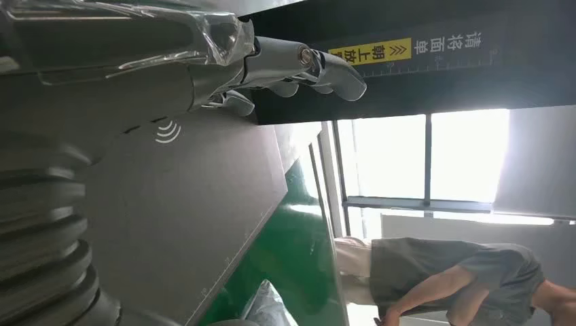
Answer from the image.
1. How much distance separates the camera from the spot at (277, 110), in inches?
16.0 in
